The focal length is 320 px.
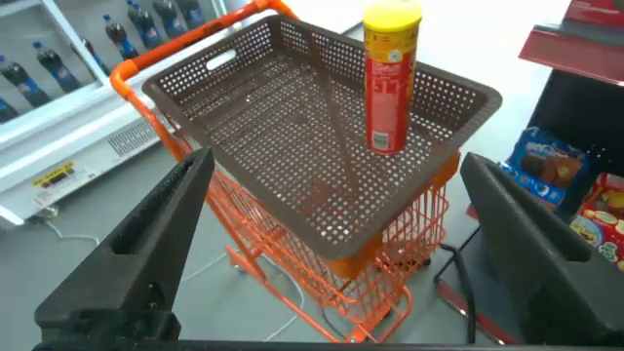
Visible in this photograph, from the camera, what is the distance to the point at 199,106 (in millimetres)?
673

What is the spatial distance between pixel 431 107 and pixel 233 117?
370mm

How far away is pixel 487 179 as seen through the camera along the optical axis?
0.103m

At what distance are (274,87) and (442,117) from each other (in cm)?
33.8

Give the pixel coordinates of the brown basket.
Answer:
[292,127]

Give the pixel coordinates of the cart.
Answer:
[379, 273]

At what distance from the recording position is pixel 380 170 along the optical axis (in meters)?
0.501

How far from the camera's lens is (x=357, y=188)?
19.23 inches

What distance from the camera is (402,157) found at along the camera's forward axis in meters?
0.507

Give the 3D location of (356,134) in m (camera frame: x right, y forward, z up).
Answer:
(0.078, 0.556, 0.079)

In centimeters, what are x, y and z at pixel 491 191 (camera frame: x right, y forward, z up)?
(5.7, 10.1, -0.4)

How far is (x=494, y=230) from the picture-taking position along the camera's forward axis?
0.331 ft

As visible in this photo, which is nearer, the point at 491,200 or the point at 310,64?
the point at 491,200

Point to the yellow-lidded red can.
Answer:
[391, 79]

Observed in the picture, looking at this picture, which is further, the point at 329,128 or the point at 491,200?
the point at 329,128

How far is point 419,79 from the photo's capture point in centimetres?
52.6

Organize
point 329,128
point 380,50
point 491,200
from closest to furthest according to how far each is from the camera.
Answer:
1. point 491,200
2. point 380,50
3. point 329,128

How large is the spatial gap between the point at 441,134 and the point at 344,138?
157mm

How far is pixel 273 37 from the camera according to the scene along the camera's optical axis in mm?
713

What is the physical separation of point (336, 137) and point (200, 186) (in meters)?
0.460
